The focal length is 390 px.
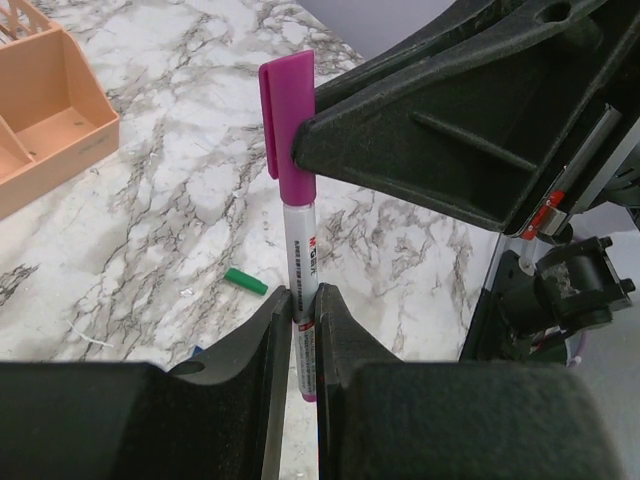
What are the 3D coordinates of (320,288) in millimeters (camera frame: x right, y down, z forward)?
(-1, 15, 139)

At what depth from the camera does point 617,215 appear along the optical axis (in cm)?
65.6

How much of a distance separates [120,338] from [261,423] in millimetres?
284

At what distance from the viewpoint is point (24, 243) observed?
311mm

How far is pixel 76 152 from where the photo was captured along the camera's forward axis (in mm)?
333

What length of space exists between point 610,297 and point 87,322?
18.30 inches

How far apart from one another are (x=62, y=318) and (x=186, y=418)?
319mm

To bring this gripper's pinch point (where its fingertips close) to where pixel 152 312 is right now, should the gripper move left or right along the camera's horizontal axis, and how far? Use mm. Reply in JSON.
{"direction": "left", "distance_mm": 137}

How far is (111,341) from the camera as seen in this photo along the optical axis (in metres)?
0.306

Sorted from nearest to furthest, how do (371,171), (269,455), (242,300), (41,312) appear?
(269,455), (371,171), (41,312), (242,300)

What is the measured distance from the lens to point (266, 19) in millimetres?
580

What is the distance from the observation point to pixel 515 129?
5.12 inches

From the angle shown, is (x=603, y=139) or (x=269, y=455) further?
(x=603, y=139)

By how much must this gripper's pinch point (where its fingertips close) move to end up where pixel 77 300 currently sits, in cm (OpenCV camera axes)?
(-18.9, 2.5, 16.0)

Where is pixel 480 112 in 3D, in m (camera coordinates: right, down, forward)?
(0.049, -0.041, 0.121)

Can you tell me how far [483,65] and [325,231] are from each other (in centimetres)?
33.8

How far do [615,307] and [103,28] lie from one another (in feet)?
2.047

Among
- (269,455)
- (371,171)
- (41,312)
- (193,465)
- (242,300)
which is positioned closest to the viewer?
(193,465)

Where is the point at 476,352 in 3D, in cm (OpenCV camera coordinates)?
(17.7, 12.4, 45.3)

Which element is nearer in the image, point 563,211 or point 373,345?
point 373,345

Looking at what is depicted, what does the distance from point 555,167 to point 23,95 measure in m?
0.396

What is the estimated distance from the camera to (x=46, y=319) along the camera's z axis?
0.294m

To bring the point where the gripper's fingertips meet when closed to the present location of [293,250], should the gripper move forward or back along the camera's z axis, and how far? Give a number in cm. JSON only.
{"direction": "back", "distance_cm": 2.2}

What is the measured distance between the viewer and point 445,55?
4.26 inches

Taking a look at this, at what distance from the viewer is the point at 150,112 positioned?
419 millimetres

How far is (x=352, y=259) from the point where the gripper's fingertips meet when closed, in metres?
0.297
